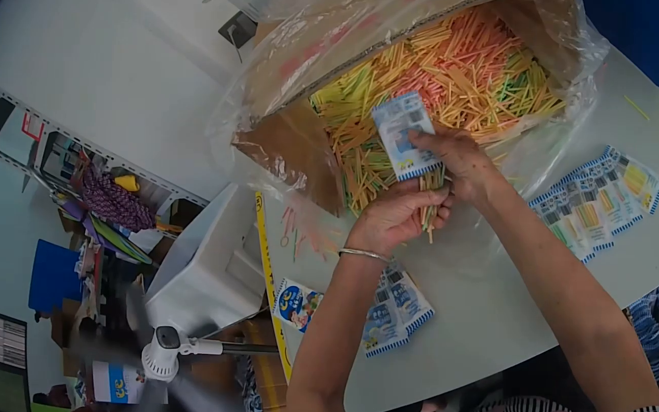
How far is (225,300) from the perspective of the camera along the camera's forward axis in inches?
29.84

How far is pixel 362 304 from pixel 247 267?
562mm

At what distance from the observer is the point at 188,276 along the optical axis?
2.486ft

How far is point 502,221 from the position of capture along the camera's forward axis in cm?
27.7

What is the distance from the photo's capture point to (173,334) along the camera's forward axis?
525mm

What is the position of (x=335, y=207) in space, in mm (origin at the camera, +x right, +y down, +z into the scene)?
(10, 2, 504)

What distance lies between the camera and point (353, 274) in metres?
0.34

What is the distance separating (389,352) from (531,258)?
219 mm

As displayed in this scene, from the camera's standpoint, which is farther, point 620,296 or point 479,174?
point 620,296

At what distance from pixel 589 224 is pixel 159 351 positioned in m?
0.73

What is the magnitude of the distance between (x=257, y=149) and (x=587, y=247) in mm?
408

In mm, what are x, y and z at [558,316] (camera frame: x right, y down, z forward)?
(209, 100, 218)

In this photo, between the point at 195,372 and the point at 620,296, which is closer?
the point at 620,296

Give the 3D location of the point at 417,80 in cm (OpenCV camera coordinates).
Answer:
(12.9, -20.5, 46.0)

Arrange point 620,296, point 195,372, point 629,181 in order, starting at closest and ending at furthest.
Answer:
point 629,181
point 620,296
point 195,372

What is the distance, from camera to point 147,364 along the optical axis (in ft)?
1.66

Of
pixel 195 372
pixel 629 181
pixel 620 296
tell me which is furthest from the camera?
pixel 195 372

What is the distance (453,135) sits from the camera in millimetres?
339

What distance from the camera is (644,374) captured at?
0.12 m

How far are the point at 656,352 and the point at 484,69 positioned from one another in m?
0.58

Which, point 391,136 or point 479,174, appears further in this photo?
point 391,136

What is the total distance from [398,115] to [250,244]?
0.66m

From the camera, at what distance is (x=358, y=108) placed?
0.53 meters
